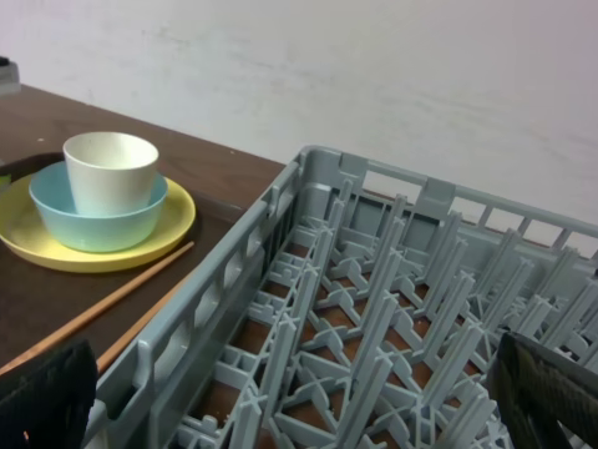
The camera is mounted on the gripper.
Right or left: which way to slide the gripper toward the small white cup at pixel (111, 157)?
left
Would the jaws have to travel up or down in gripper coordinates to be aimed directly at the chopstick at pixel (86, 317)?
down
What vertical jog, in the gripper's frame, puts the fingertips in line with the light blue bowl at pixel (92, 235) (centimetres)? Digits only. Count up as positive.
-8.1
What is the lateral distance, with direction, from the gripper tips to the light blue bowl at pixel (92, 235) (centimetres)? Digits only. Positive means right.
-16.7
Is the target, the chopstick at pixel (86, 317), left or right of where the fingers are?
left
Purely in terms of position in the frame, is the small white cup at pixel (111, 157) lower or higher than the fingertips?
Higher
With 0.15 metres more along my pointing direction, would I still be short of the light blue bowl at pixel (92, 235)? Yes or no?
Yes
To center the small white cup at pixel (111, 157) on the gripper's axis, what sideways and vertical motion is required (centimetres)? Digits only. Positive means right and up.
(-16.2, -2.8)
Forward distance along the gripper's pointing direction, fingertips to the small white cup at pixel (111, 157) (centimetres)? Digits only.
28.7
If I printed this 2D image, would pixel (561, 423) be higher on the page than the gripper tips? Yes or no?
No
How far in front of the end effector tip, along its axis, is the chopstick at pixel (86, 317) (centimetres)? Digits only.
16.9
